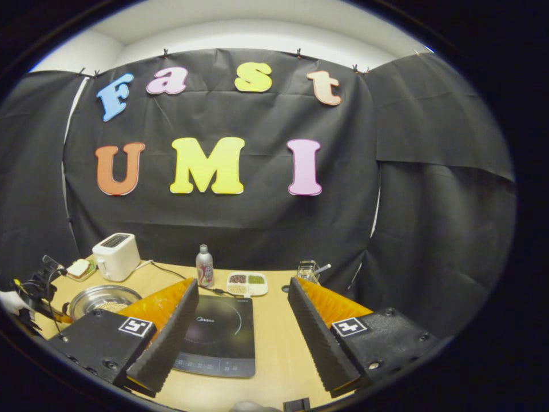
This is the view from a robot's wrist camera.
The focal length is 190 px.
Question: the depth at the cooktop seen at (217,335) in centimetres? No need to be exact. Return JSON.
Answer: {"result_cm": 35}

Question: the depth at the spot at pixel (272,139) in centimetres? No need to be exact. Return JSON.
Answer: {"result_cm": 83}

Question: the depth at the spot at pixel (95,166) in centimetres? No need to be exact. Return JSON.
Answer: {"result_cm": 61}

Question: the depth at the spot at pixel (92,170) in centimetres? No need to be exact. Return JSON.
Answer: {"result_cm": 61}

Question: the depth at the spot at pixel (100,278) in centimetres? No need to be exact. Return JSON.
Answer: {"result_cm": 44}

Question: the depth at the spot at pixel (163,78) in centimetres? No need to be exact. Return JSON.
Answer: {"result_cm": 67}

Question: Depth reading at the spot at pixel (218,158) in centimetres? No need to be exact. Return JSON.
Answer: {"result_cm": 81}

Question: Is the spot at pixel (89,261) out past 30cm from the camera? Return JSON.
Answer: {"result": true}

